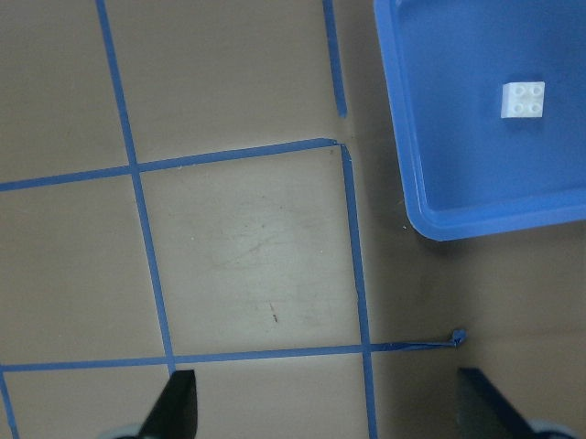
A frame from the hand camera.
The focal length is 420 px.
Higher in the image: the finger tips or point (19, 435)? the finger tips
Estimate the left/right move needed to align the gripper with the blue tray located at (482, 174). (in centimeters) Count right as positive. 18.1
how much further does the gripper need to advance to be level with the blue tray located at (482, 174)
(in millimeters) 294
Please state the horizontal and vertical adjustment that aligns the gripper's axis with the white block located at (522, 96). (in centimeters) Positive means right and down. (20.3, -14.8)
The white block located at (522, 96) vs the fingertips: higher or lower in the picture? higher
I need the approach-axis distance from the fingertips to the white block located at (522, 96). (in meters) 0.265
